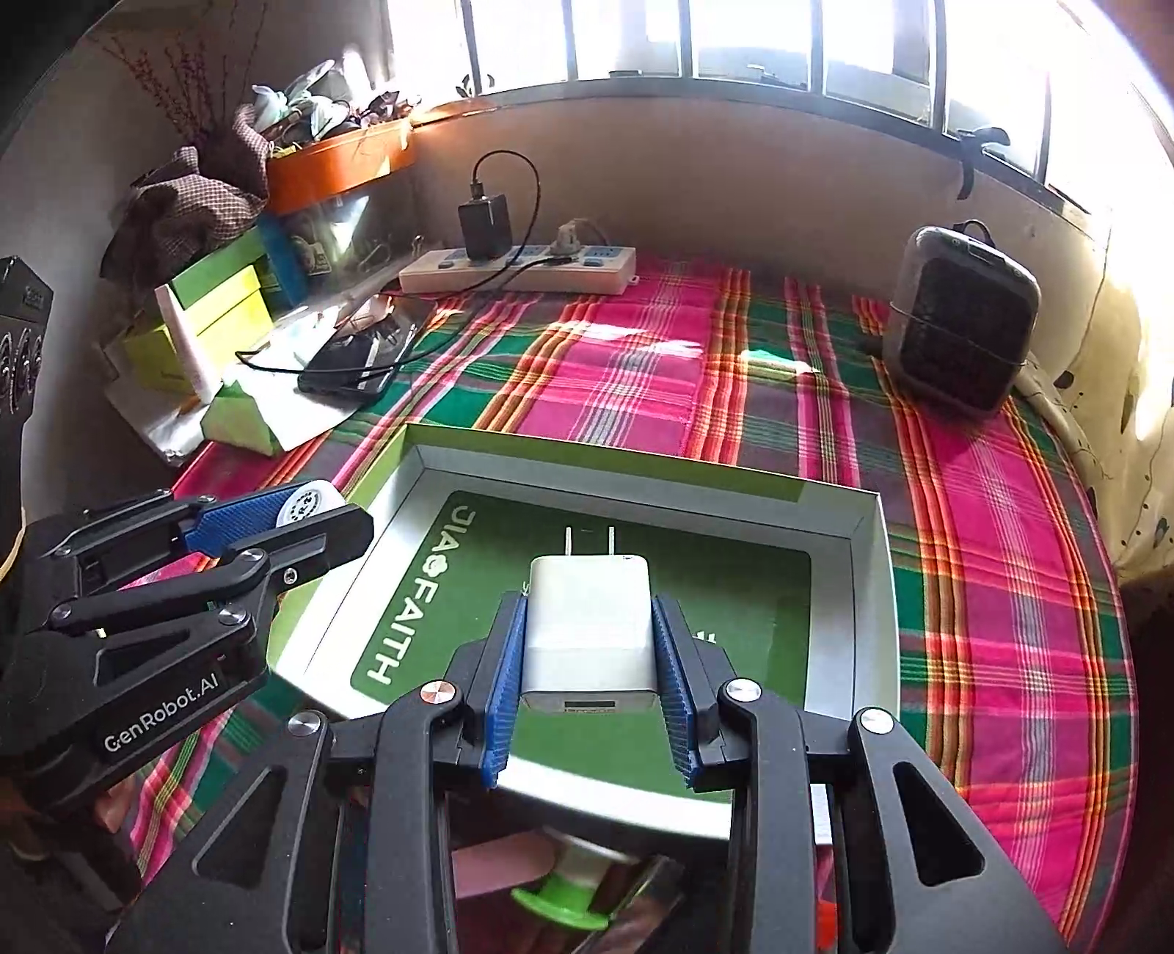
> is the white charger plug near (588, 657) over 14 mm wide
(A) No
(B) Yes
(B) Yes
